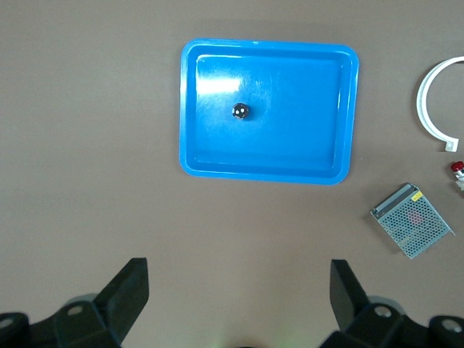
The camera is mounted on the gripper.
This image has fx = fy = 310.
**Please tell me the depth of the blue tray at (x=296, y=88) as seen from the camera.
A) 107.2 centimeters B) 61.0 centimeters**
B

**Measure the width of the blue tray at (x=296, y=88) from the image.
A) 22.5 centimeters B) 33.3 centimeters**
B

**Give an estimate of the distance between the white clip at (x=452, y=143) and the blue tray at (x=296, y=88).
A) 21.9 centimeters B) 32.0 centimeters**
B

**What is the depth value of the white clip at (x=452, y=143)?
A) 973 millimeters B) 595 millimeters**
B

